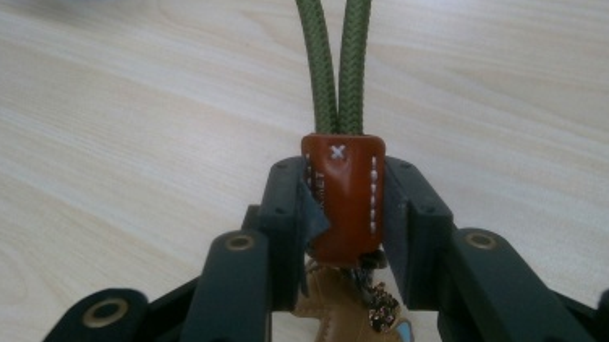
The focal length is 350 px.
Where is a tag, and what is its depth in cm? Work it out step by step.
Pixel: (342, 195)
Edges: (343, 135), (343, 266)
Apparent size = 266 - 135 = 131 px
True size ≈ 3.4 cm
Depth = focal length · true size / apparent size = 350 · 3.4 / 131 = 9.1 cm
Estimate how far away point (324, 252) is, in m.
0.090
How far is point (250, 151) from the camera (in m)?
0.188
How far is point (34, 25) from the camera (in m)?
0.256
